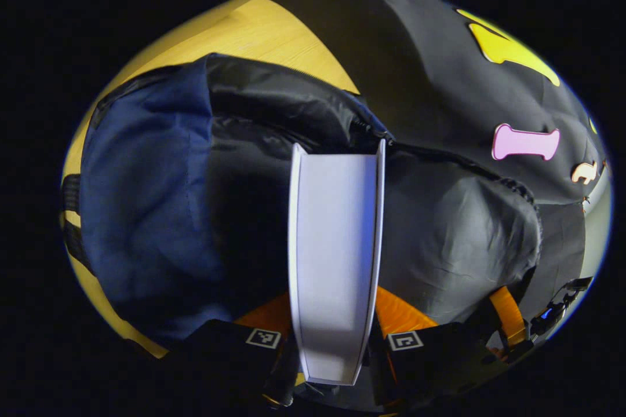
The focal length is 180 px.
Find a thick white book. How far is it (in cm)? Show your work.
Position in the image: (337, 184)
Endpoints: (288, 259), (379, 263)
Size in pixels = sqrt((379 - 288)^2 + (263 - 259)^2) = 91 px
Real size ≈ 4.2 cm
Distance from the camera = focal length * real size / size in pixels = 180 * 4.2 / 91 = 8.3 cm
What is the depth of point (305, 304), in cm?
8.1
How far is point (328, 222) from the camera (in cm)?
8.3
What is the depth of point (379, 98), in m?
0.39
